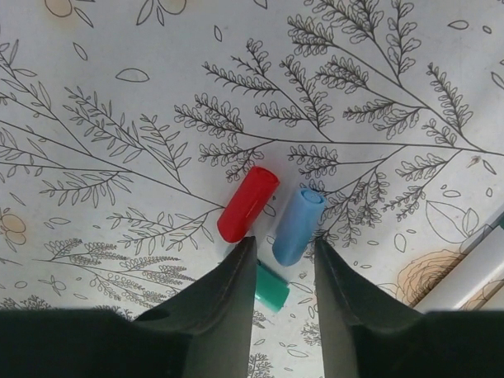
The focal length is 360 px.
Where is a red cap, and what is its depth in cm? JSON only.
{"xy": [261, 181], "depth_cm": 13.0}
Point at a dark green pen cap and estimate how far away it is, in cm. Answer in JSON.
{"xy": [272, 288], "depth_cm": 15.5}
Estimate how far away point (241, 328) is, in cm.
9.8
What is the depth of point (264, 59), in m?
0.116
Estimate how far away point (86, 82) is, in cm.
12.3
